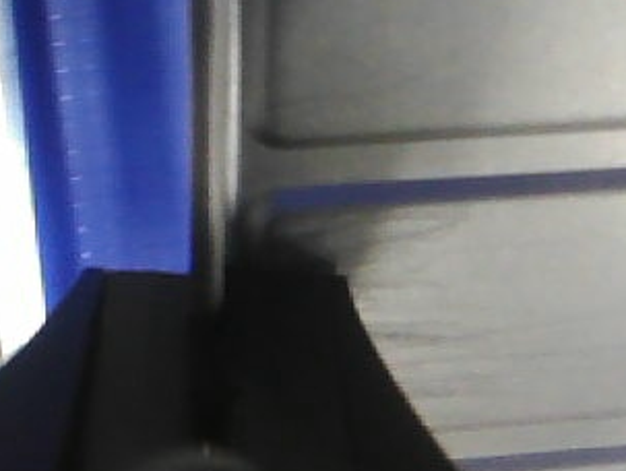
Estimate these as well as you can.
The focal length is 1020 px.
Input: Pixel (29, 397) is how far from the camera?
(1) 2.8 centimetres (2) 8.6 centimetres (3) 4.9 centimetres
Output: (2)
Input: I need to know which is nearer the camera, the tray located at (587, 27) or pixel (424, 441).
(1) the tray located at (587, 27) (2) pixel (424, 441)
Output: (2)
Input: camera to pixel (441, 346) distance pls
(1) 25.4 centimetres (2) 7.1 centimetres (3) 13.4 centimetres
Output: (3)
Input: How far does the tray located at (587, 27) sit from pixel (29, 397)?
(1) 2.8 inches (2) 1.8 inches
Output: (1)
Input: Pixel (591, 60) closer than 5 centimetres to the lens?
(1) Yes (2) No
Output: (2)
